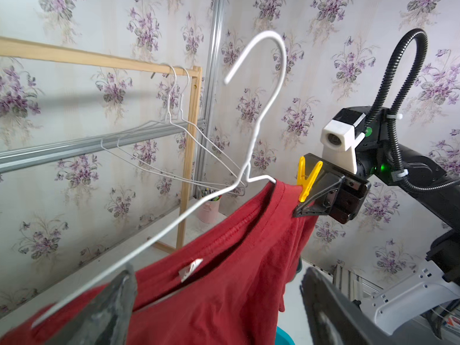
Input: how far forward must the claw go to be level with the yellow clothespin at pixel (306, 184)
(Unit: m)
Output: Roughly 0.166 meters
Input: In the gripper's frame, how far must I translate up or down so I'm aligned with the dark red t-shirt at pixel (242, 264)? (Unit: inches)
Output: Down: 4.0 inches
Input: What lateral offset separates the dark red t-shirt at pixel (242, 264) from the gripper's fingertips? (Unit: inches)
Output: Right: 1.0 inches
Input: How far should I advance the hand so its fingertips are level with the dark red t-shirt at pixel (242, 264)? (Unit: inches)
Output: Roughly 3.4 inches
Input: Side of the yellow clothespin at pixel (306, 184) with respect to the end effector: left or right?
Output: Right
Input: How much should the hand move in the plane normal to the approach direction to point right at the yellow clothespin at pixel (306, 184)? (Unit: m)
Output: Right: 0.117 meters and down: 0.053 meters
